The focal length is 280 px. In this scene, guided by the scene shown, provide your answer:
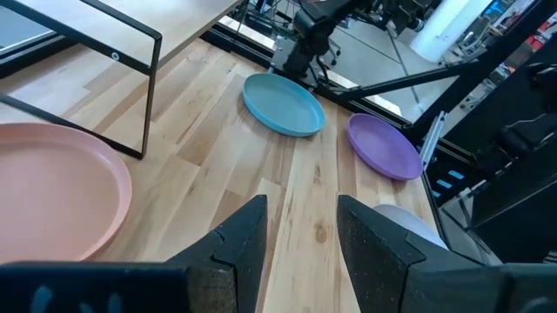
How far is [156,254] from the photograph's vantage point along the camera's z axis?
0.299 metres

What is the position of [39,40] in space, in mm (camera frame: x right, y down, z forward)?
(-355, -175, 412)

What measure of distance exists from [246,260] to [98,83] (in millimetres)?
471

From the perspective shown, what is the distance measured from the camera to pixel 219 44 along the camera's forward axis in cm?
67.8

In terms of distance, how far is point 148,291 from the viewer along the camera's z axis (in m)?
0.036

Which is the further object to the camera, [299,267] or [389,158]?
[389,158]

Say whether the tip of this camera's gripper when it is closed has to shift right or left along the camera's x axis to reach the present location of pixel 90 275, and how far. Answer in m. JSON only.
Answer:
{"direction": "left", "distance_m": 0.034}

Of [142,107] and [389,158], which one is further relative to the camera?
[389,158]

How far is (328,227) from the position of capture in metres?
0.429

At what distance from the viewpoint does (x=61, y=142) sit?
332mm

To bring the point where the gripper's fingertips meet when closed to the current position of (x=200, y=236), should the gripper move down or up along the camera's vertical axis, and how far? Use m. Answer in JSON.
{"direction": "down", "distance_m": 0.073}

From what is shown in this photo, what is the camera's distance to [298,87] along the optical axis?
657mm

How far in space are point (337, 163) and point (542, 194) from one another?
1889 millimetres

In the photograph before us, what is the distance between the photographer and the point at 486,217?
203.8 centimetres

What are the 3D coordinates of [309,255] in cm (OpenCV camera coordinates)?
(3.9, 13.0, 38.0)

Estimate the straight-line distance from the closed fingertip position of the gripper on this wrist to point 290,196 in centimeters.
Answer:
33.1

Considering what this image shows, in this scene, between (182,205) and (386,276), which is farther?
(182,205)

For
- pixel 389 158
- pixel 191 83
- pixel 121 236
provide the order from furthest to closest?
1. pixel 389 158
2. pixel 191 83
3. pixel 121 236

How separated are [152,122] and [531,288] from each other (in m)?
0.452

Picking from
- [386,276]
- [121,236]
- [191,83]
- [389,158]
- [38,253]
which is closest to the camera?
[386,276]

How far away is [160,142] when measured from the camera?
1.321 feet

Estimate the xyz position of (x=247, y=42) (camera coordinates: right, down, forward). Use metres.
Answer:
(-0.084, -0.302, 0.725)

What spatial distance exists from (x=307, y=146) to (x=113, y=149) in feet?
1.069

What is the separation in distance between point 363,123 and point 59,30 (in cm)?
60.3

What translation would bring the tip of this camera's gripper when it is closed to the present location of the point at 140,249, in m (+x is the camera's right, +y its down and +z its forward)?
(-0.157, 0.077, 0.186)

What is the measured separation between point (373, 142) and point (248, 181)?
1.200 ft

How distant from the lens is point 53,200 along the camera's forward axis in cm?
29.0
